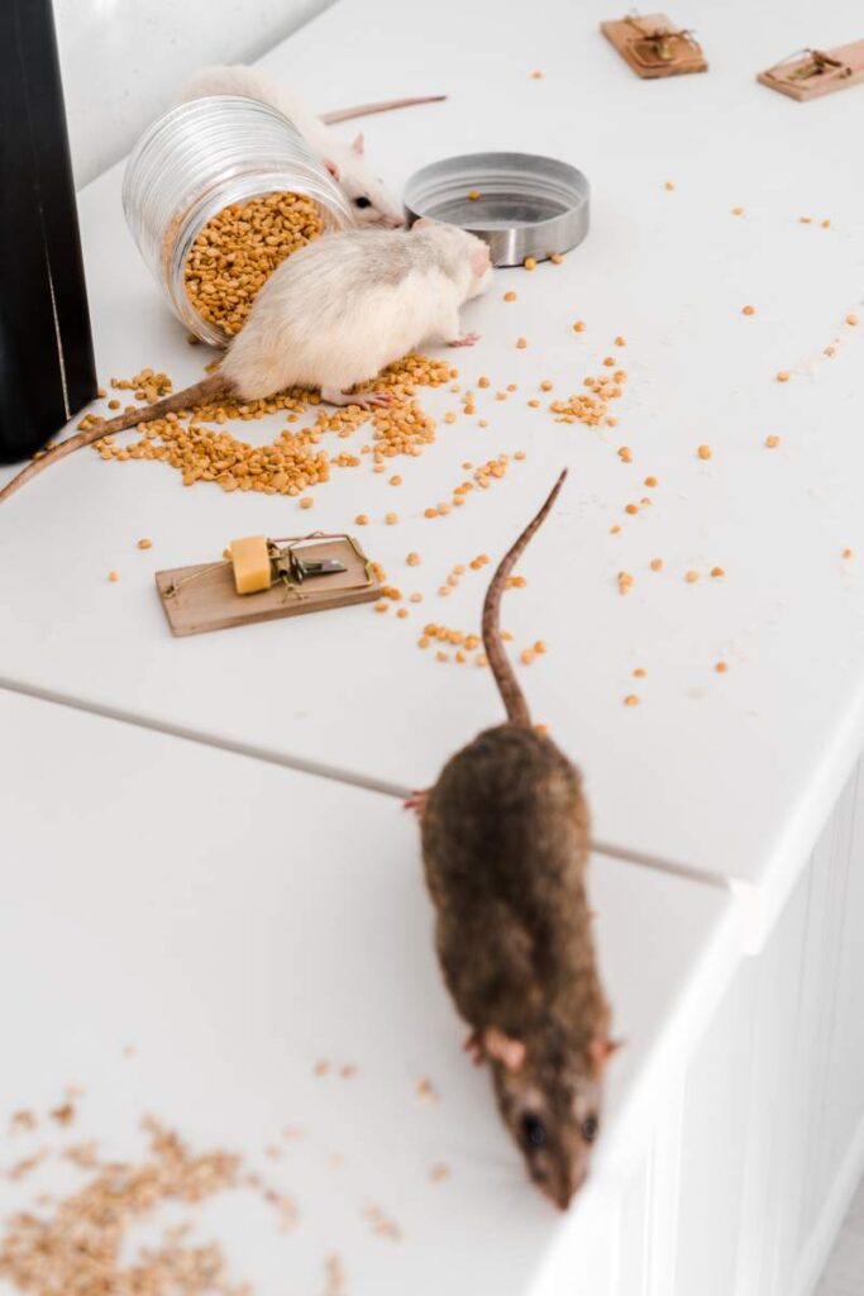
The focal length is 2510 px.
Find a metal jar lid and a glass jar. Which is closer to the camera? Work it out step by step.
Metal jar lid: pixel (505, 203), depth ≈ 147.7 cm
Glass jar: pixel (211, 182), depth ≈ 128.9 cm
Compare the depths: 128.9 < 147.7
Closer: glass jar
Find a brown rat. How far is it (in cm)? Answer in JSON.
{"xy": [524, 922], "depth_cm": 93.1}
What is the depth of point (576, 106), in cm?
157.1
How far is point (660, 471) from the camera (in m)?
1.224
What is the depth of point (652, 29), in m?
1.651
